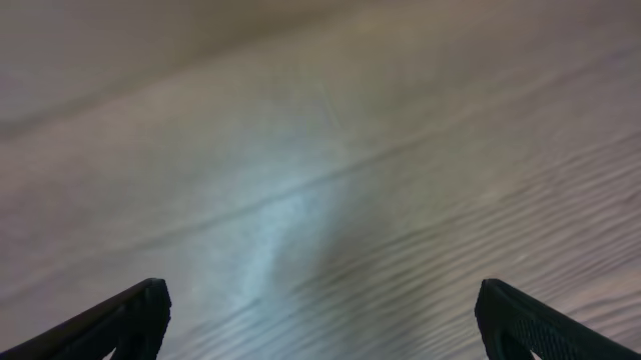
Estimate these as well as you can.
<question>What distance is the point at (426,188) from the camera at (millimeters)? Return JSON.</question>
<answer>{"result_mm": 318}</answer>
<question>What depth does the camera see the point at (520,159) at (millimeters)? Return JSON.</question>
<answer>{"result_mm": 323}</answer>
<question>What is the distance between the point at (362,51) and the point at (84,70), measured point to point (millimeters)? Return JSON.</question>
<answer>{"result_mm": 285}</answer>
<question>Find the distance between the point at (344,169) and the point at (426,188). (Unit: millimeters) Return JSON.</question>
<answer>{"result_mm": 83}</answer>
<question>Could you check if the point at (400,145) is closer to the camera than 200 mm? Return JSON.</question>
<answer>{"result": false}</answer>
